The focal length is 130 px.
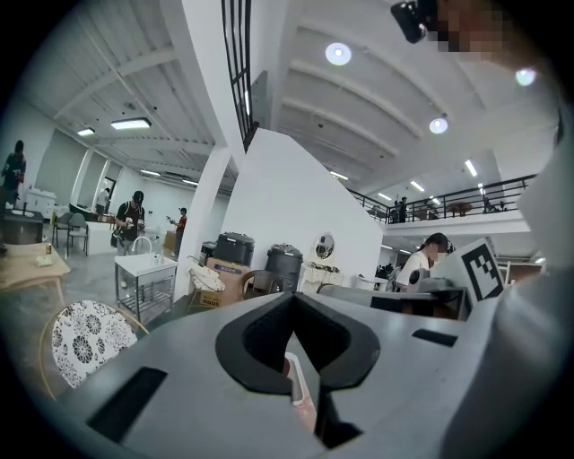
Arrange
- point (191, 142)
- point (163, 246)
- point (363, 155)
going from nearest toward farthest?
point (191, 142), point (163, 246), point (363, 155)

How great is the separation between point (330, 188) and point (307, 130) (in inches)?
153.13

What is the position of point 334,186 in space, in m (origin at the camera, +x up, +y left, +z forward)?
(0.980, -1.061, 2.990)

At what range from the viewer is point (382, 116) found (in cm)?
335.8

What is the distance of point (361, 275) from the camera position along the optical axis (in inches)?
111.20

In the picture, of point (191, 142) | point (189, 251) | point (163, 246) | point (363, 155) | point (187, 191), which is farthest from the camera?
point (363, 155)

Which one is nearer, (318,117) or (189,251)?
(189,251)

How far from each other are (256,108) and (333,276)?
608.5cm

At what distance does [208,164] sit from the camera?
1.64 metres

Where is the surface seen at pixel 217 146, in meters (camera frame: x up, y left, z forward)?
(1.197, 1.053, 1.674)

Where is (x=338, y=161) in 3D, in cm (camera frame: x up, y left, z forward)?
(356.3, -263.8, 661.8)

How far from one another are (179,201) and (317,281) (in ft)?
18.38

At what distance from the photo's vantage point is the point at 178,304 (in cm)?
129.7

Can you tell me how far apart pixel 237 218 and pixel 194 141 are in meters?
1.74

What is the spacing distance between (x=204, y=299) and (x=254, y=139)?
321.2cm

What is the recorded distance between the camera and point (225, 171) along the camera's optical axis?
320.6cm

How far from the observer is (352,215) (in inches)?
119.61

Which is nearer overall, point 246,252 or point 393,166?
point 246,252

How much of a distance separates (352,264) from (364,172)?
624.7 centimetres

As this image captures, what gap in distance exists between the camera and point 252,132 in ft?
8.97

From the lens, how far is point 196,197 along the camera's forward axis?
1.59 meters

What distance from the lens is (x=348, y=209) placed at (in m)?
3.02

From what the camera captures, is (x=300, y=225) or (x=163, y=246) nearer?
(x=300, y=225)
